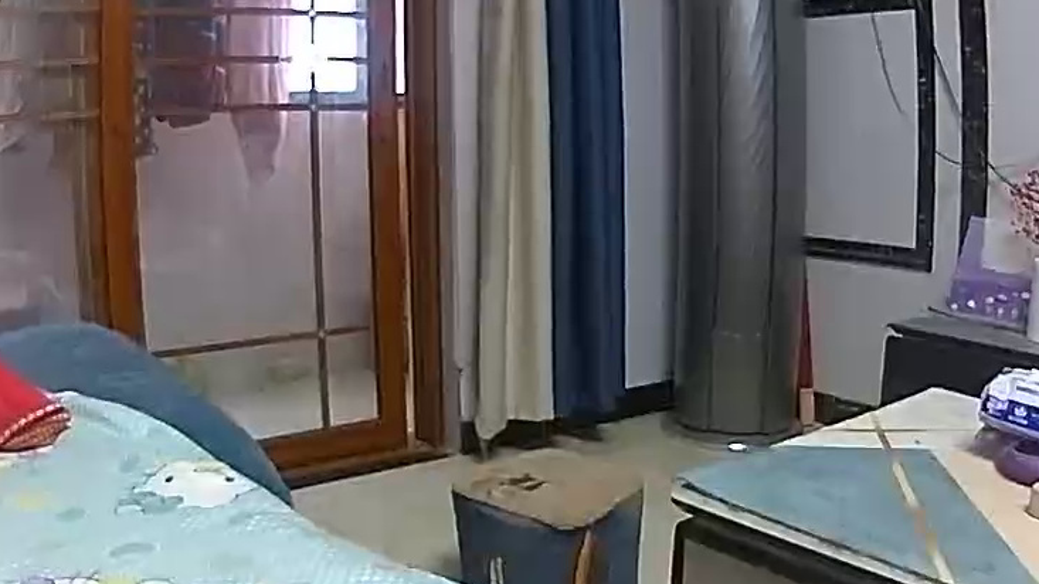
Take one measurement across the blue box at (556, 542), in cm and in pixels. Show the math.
Actual span ≈ 31.1 cm
Edges: (458, 538), (638, 547)
Span in the image = sqrt((638 - 458)^2 + (547 - 538)^2) = 180 px
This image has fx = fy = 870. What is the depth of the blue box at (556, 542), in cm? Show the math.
Distance = focal length * actual span / span in the image = 870 * 31.1 / 180 = 150.3 cm
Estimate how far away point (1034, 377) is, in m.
0.954
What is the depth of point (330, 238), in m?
2.277
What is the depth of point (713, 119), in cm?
230.7
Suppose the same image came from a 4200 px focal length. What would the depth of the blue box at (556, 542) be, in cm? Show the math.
Distance = focal length * actual span / span in the image = 4200 * 31.1 / 180 = 725.7 cm
